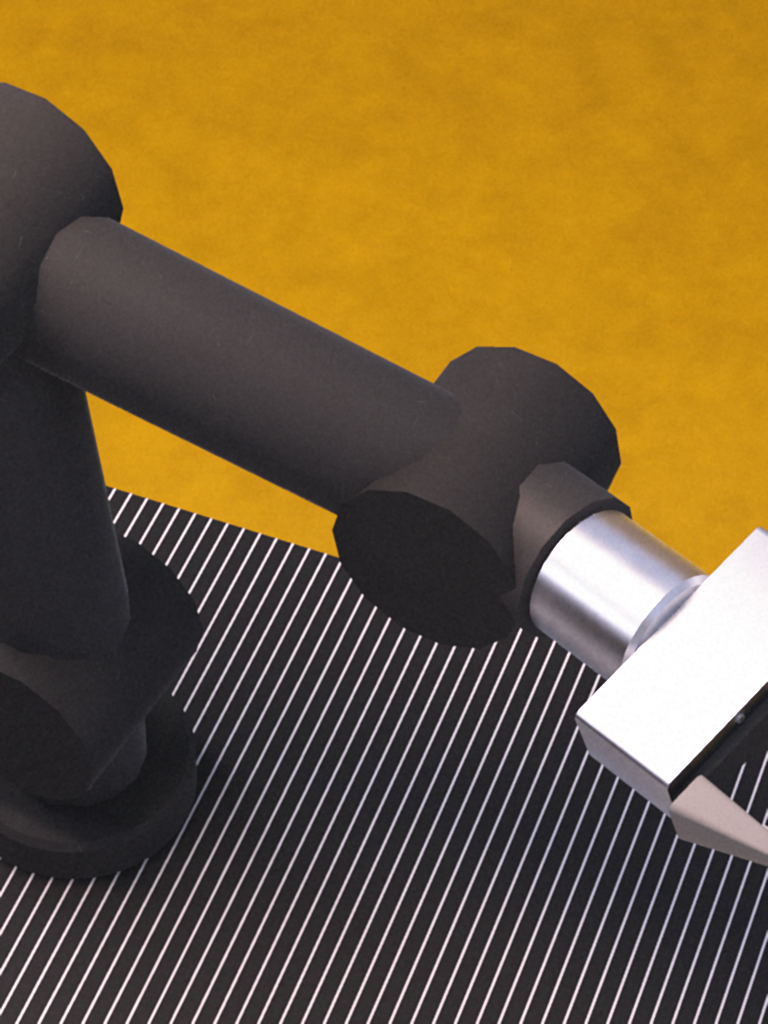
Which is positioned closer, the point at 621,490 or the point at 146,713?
the point at 146,713

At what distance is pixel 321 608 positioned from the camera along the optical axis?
172.6 cm

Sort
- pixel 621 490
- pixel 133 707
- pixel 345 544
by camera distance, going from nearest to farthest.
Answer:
pixel 345 544, pixel 133 707, pixel 621 490

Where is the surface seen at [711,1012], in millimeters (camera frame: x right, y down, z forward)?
(183, 280, 1543)

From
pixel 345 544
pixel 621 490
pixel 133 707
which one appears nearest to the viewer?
pixel 345 544

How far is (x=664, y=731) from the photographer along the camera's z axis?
4.178 ft

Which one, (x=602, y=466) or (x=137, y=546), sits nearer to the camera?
(x=602, y=466)

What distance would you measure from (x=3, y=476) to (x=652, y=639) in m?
0.338

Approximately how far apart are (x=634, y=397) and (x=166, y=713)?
4.706 feet

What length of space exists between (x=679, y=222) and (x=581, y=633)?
1906 millimetres

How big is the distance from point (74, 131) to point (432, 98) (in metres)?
2.016

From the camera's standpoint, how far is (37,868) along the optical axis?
1580mm

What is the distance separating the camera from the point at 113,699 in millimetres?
1496

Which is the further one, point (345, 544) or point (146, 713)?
point (146, 713)

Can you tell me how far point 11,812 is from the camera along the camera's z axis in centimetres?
157.5

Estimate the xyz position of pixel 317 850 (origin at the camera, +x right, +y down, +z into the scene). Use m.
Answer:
(-0.039, 0.197, 1.606)

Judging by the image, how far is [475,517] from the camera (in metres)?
1.325

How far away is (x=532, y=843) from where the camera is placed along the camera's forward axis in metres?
1.614

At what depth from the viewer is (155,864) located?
5.237ft

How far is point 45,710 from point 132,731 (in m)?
0.074

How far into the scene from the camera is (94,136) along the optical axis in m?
3.233

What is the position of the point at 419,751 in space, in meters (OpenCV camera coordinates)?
(0.021, 0.144, 1.656)

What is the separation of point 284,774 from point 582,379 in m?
1.415
